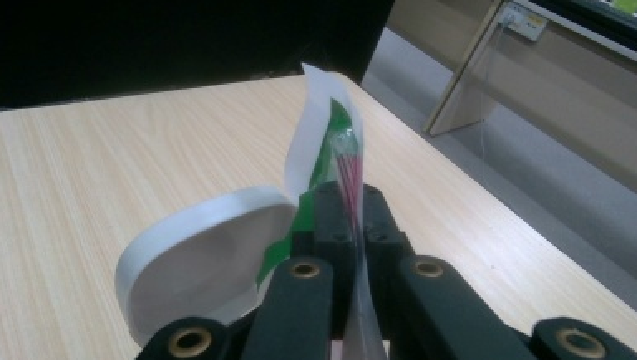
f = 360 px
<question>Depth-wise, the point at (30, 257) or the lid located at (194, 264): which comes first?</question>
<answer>The lid located at (194, 264).</answer>
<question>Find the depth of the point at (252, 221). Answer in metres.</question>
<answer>0.135 metres.</answer>
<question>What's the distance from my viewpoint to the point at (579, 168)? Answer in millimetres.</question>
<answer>2040 millimetres.</answer>
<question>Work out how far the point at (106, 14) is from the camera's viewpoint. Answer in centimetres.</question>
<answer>57.1 centimetres.</answer>
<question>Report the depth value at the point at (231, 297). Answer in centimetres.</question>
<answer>16.9 centimetres.</answer>
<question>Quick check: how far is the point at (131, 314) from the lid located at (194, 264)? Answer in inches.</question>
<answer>1.1 inches.</answer>
